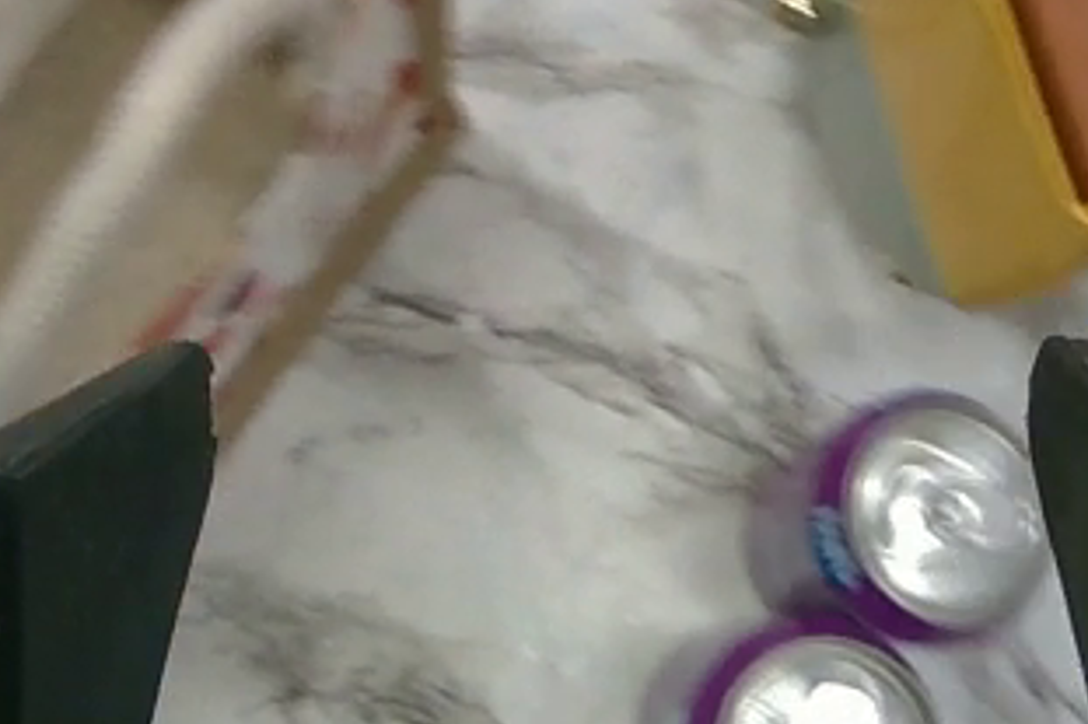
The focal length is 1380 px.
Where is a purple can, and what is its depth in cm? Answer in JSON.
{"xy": [900, 526], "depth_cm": 33.7}
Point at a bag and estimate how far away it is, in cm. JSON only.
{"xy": [29, 61], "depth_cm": 44.7}
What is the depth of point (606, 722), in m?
0.419
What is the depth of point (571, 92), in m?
0.480
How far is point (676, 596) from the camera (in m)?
0.433
